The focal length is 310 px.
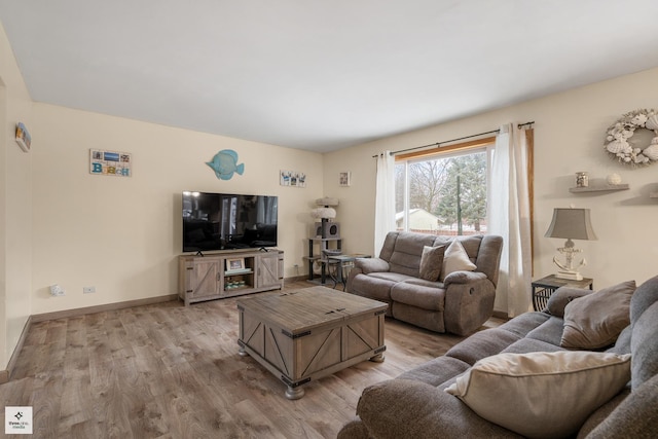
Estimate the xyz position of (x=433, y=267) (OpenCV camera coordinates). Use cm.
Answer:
(115, 53, 338)

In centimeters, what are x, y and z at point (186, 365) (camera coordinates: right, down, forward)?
(-110, 113, 236)

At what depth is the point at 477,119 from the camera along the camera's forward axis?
3.72m

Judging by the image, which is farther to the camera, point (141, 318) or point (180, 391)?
point (141, 318)

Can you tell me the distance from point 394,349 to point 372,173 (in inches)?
118

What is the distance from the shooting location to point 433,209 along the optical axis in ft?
14.1

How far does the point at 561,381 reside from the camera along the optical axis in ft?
2.57

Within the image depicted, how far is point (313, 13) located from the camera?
6.21 ft

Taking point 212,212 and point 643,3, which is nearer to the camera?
point 643,3

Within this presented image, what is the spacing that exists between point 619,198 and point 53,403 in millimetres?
4573

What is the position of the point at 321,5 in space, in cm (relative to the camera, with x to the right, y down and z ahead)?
(-5, -127, 182)

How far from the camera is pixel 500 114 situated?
11.5 ft

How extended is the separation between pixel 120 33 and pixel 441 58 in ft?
7.65

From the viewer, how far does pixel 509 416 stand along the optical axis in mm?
804

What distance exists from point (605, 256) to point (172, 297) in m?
4.96

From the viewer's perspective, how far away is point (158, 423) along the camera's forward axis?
1.70 meters

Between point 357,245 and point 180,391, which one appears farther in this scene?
point 357,245

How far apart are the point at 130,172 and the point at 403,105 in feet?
11.3

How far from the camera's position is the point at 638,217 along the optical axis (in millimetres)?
2645

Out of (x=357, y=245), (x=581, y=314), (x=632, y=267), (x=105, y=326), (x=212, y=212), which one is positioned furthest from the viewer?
(x=357, y=245)

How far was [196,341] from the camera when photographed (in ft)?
9.25

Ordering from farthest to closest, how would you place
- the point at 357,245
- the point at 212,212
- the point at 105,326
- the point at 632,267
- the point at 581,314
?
the point at 357,245 > the point at 212,212 > the point at 105,326 > the point at 632,267 > the point at 581,314

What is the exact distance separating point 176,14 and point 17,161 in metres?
1.97
